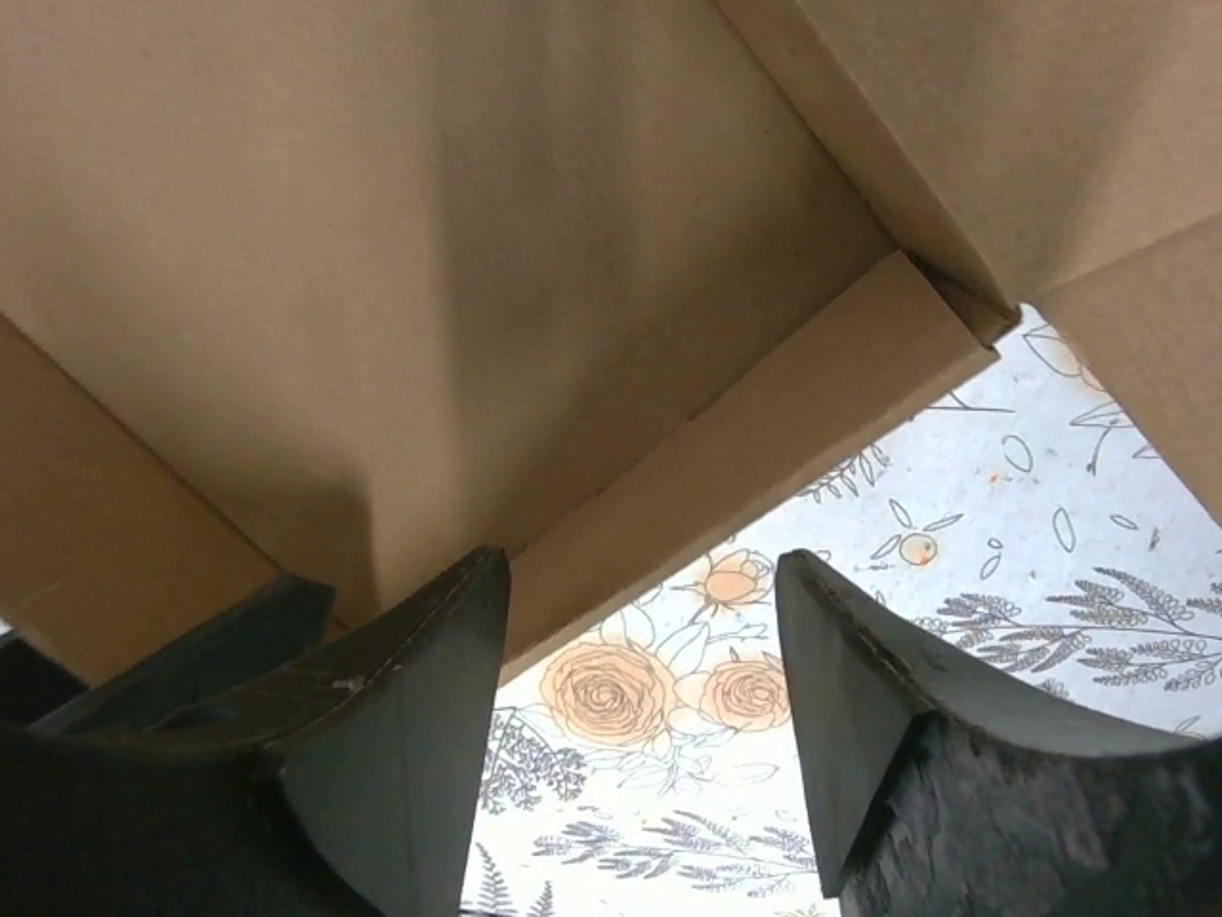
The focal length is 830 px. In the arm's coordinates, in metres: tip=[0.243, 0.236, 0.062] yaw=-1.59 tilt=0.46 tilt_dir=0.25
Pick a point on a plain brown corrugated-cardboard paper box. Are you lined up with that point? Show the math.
Plain brown corrugated-cardboard paper box: pixel (1158, 163)
Where the gripper would land: (658, 502)
Offset right in the picture ≈ 0.068 m
Offset up in the picture ≈ 0.070 m
Picture right, in the arm's axes = (cos(yaw), sin(yaw)) = (cos(-1.59), sin(-1.59)) = (-0.019, -1.000)
Picture up, in the arm's axes = (-sin(yaw), cos(yaw)) = (1.000, -0.019)
Move = offset right · picture right + offset up · picture up = 0.068 · (-0.019, -1.000) + 0.070 · (1.000, -0.019) = (0.069, -0.069) m
New position = tip + move = (0.243, 0.236) + (0.069, -0.069) = (0.312, 0.167) m
Distance to move = √(0.069² + (-0.069)²) = 0.098 m
Lined up (within 0.02 m)? 0.098 ≥ 0.02, so no
